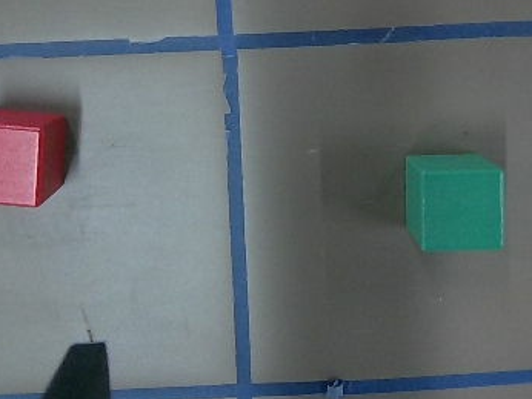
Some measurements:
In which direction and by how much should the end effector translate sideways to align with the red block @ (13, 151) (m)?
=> 0.162 m to the left
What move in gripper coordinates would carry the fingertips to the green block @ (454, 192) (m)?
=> 0.098 m to the right, 0.028 m down, 0.262 m forward
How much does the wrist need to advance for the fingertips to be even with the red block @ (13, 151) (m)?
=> 0.257 m
